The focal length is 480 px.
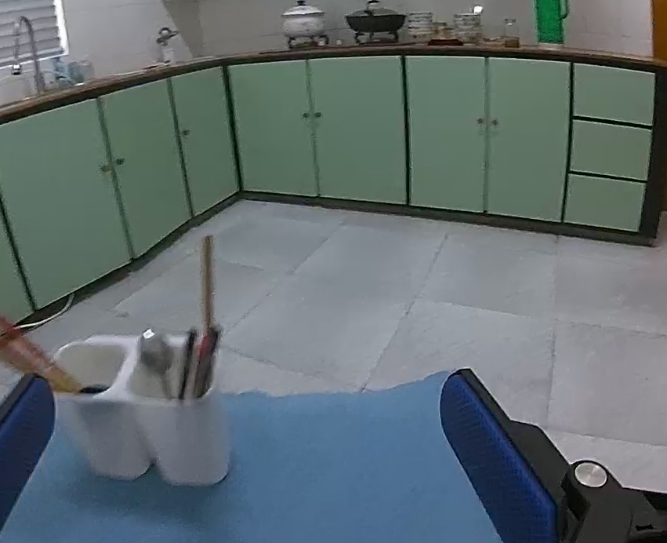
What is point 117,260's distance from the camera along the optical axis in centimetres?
183.5

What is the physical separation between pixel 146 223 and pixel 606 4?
98.86 inches

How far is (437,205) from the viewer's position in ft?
7.27

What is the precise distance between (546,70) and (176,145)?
5.480 ft

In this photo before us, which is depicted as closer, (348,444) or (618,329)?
(348,444)

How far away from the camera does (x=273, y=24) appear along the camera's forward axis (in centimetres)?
265.2

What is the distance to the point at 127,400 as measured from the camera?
0.34 meters

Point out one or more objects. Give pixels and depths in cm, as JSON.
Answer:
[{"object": "holder", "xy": [153, 427], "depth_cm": 35.5}]

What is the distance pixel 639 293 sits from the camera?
61.63 inches

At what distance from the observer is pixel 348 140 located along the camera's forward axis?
2252mm

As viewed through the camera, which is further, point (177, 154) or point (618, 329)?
point (177, 154)

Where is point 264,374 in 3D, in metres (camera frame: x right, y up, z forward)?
(-0.189, -0.293, 1.332)

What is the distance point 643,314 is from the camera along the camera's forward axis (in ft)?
4.74

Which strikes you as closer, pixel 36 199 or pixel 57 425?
pixel 57 425

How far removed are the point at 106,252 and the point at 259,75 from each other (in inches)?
46.12

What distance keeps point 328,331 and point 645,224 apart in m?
1.50

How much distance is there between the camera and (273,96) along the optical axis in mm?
2286

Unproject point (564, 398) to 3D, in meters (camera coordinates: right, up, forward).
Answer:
(0.636, -0.344, 1.169)
